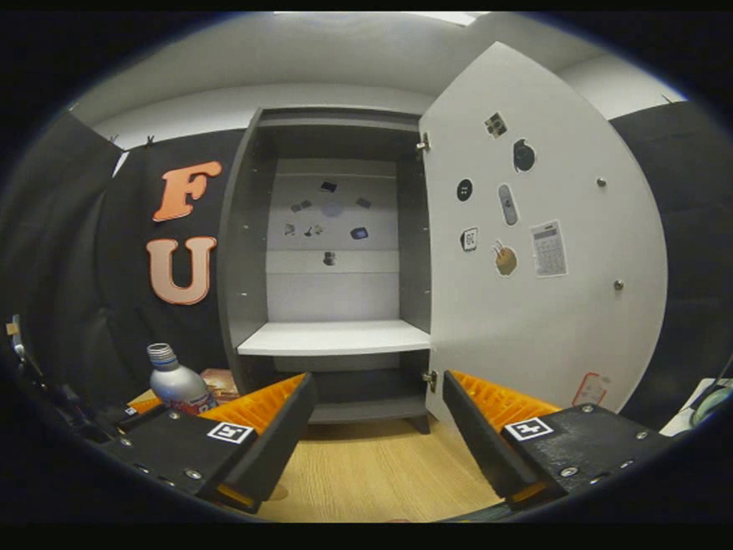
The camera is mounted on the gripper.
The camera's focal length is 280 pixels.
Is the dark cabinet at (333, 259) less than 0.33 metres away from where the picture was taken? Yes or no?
no
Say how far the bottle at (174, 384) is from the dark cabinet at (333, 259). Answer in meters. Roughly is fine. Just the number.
0.57
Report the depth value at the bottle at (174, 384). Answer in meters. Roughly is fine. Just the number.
0.44
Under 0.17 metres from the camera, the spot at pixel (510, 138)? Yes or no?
no
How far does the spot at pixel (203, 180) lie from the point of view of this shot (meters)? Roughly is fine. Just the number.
0.82
